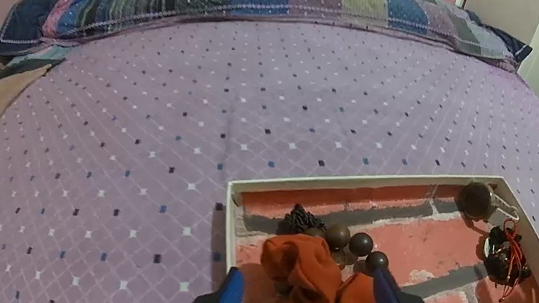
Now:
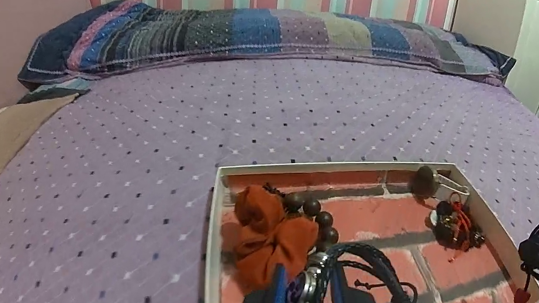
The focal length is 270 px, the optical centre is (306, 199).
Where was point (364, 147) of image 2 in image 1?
[403, 146]
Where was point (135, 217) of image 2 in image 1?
[116, 250]
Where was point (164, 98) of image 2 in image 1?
[148, 67]
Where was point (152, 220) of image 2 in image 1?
[138, 256]
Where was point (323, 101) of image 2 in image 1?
[345, 78]
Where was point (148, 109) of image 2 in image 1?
[128, 82]
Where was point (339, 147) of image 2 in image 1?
[375, 144]
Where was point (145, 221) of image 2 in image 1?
[130, 257]
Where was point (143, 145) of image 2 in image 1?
[121, 134]
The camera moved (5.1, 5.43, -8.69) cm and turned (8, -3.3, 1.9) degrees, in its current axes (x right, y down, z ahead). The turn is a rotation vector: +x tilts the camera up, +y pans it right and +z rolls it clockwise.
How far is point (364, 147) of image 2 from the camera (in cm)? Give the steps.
Same point in image 1: (403, 146)
Lens distortion: too large to triangulate
Depth by eye ≈ 41.5 cm
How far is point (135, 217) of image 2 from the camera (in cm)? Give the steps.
Same point in image 1: (116, 250)
Lens distortion: too large to triangulate
Depth by eye ≈ 27.3 cm
